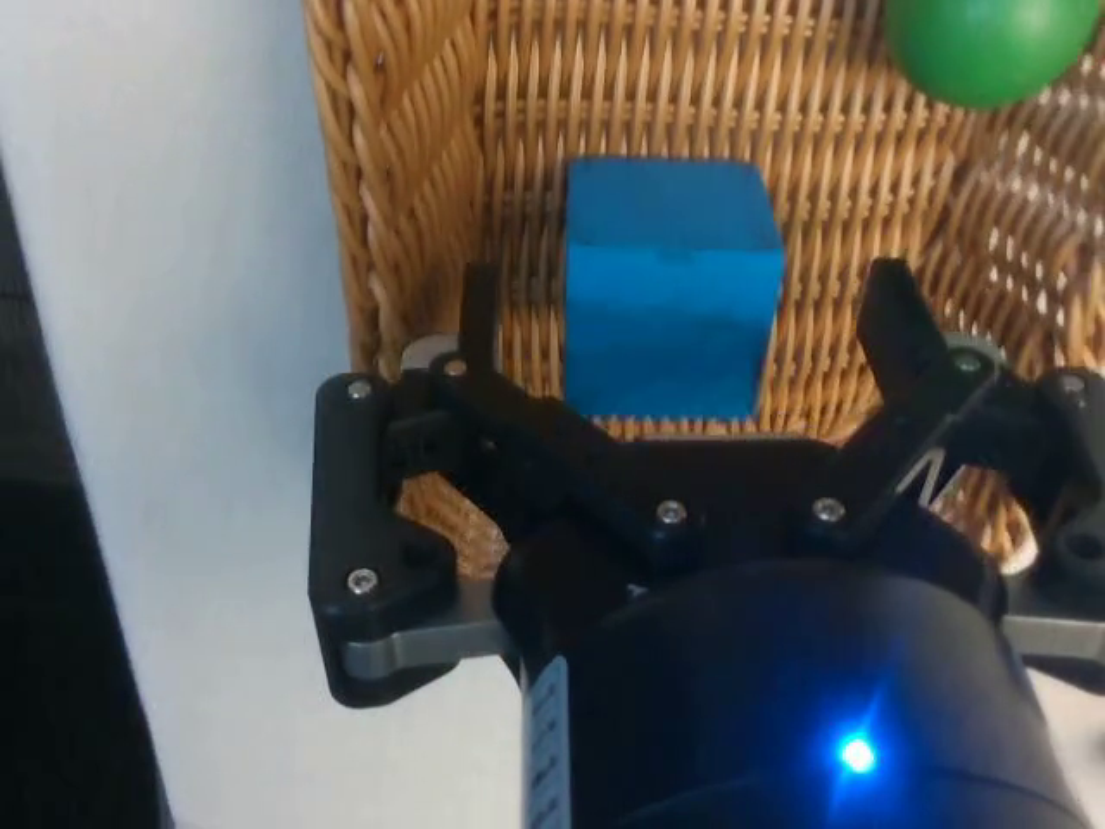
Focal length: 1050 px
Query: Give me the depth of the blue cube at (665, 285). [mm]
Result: 237 mm
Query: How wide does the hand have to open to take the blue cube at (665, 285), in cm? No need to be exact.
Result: 5 cm
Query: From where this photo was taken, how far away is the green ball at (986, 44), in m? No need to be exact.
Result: 0.22 m
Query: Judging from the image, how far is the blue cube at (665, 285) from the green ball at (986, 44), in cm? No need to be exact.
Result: 8 cm
